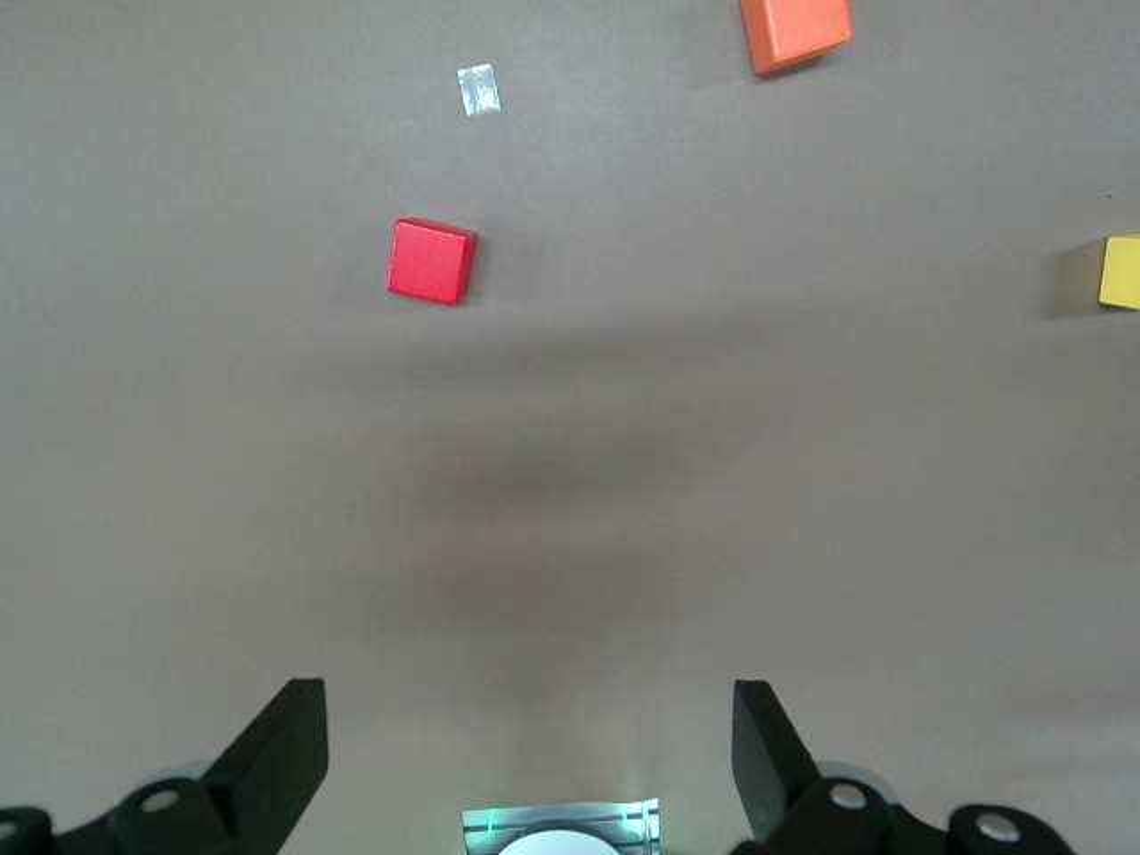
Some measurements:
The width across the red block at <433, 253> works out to 5 cm.
